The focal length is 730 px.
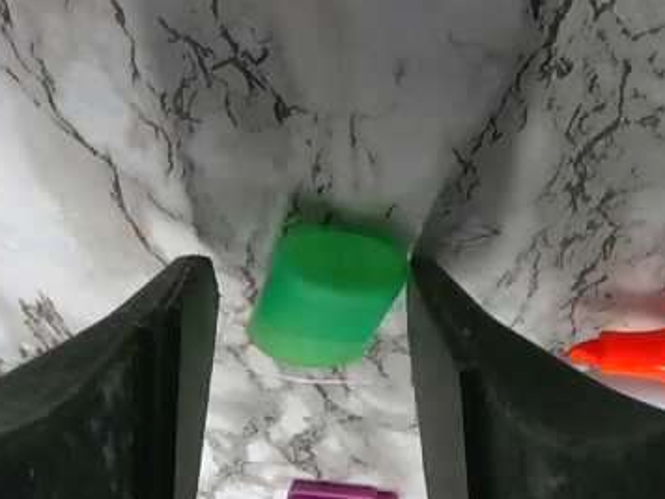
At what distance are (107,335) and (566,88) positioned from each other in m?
0.074

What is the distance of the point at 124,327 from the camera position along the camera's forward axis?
0.105 m

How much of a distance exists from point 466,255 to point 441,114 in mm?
38

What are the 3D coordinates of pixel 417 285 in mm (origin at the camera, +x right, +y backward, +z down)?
(14, -126, 6)

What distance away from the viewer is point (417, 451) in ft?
0.755

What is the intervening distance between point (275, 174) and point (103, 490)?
0.225 feet

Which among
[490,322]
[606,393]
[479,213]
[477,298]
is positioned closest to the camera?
[606,393]

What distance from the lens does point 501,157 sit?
0.391ft

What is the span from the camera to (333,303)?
137 mm

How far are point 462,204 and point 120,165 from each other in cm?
6.6

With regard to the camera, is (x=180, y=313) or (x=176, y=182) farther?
(x=176, y=182)

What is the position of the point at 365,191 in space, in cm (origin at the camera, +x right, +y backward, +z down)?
(0.6, -13.3, -1.1)

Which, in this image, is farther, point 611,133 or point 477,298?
point 477,298

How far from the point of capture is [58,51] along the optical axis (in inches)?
4.67

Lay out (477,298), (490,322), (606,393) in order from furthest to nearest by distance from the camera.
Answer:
(477,298) → (490,322) → (606,393)

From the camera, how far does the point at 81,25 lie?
113mm

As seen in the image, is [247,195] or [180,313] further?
[247,195]

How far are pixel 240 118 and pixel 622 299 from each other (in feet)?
0.271

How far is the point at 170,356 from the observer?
10.8 cm

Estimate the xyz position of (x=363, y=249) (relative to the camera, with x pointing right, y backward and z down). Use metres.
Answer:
(0.006, -0.138, 0.000)

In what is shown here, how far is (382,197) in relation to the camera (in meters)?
0.134

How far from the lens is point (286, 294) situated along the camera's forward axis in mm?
138

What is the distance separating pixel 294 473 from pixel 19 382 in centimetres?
19.4
